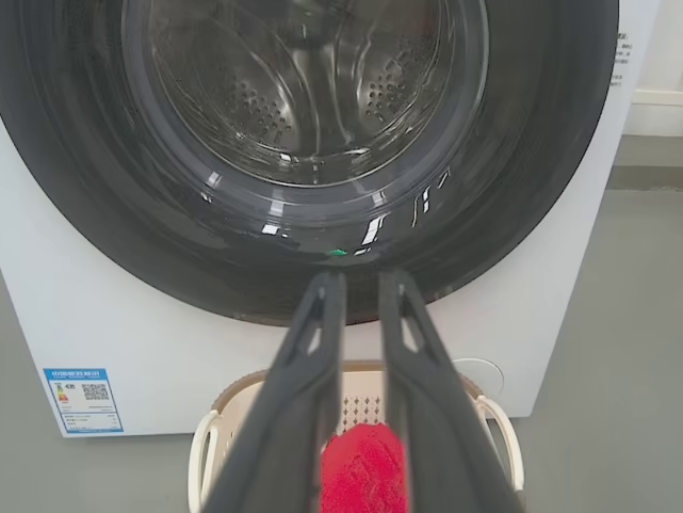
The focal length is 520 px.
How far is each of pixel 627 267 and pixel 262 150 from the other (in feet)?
3.012

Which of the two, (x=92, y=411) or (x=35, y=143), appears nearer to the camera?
(x=35, y=143)

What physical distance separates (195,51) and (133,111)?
7.7 cm

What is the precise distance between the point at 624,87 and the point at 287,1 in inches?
12.50

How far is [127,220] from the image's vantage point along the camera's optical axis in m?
0.470

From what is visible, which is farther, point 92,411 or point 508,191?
point 92,411

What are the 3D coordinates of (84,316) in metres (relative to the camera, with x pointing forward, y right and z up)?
(0.568, -0.273, -0.065)

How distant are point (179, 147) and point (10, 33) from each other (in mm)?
161

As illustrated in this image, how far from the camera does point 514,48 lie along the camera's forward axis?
0.414m

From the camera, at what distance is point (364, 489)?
20.04 inches

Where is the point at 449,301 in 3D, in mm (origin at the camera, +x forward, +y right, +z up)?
(582, 123, -51)

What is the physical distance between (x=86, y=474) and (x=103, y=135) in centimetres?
44.3

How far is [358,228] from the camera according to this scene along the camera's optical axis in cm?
51.7

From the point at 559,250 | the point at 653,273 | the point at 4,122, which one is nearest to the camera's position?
the point at 4,122

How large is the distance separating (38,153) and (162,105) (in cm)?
11.1

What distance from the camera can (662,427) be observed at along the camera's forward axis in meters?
0.732

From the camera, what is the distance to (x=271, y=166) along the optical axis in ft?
1.723

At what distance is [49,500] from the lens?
0.625 m

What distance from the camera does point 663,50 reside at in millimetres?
1453

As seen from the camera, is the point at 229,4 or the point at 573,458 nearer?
the point at 229,4

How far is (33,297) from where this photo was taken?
1.817 ft

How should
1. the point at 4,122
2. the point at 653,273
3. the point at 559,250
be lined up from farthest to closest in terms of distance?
1. the point at 653,273
2. the point at 559,250
3. the point at 4,122

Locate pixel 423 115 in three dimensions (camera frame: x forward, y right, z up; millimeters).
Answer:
(493, 80, 134)
